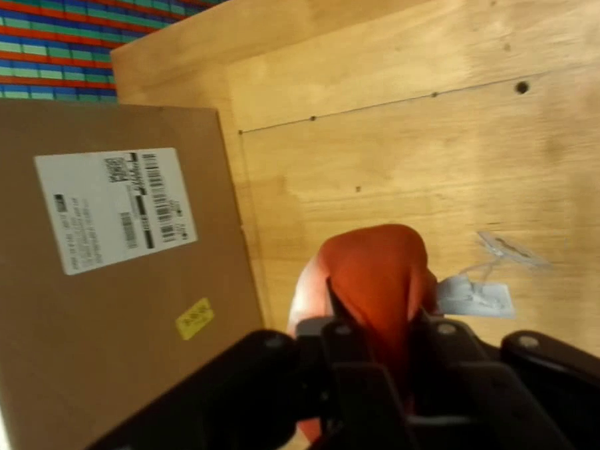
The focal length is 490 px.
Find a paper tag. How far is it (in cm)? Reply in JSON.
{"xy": [115, 197], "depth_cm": 46.5}
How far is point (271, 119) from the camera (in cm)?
55.3
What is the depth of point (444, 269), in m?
0.460
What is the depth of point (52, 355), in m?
0.398
